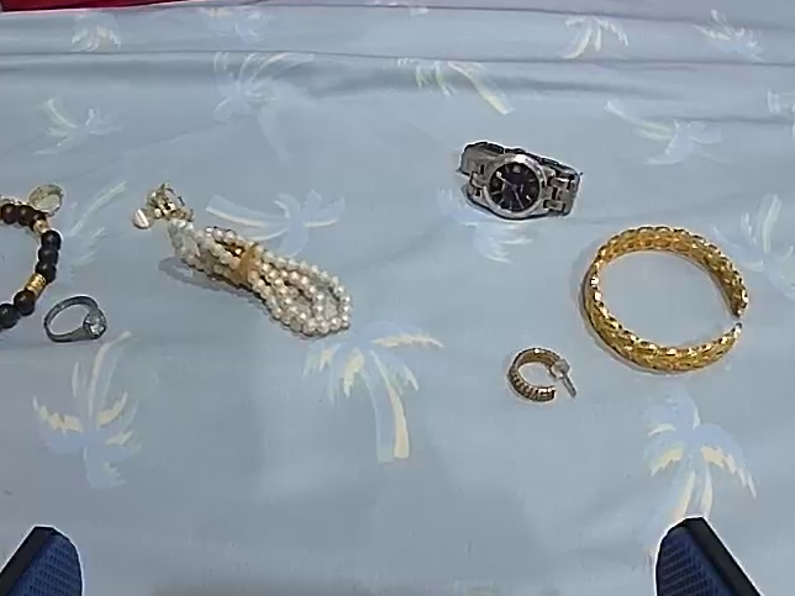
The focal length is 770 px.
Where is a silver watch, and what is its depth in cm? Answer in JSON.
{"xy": [506, 182], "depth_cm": 27.0}
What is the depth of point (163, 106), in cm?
32.8
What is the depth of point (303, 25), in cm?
36.1
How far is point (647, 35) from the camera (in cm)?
36.0
